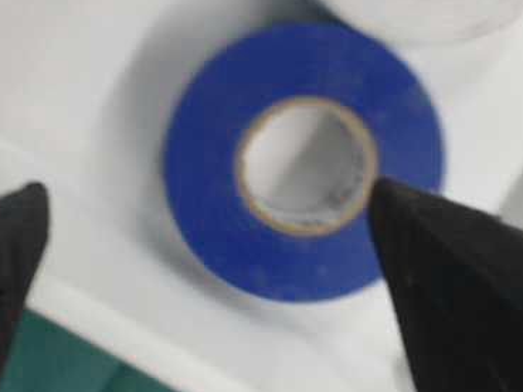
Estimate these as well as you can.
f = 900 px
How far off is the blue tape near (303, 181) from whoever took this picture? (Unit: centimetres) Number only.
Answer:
26.4
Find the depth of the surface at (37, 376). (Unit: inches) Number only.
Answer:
10.3
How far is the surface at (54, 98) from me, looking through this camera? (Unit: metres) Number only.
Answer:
0.251
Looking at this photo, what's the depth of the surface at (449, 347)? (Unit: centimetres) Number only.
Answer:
14.0
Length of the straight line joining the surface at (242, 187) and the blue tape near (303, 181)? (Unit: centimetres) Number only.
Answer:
2.6
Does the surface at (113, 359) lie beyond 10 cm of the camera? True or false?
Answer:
true
